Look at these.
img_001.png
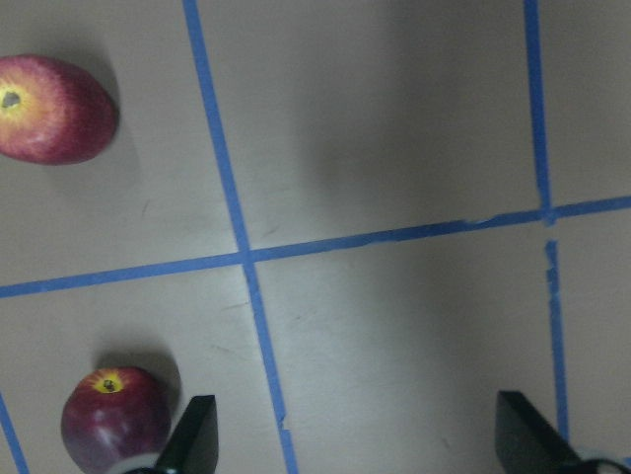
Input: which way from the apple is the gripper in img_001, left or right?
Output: right
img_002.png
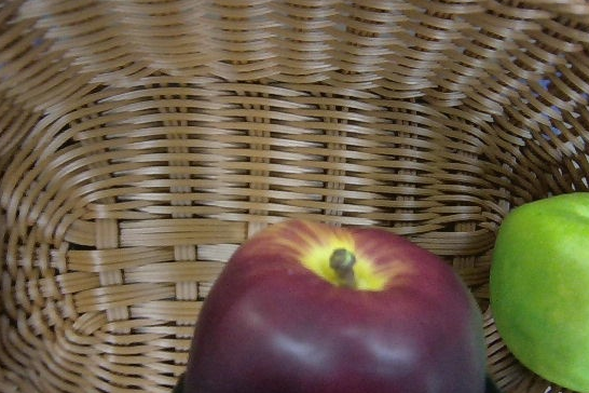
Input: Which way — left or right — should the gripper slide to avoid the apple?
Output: left
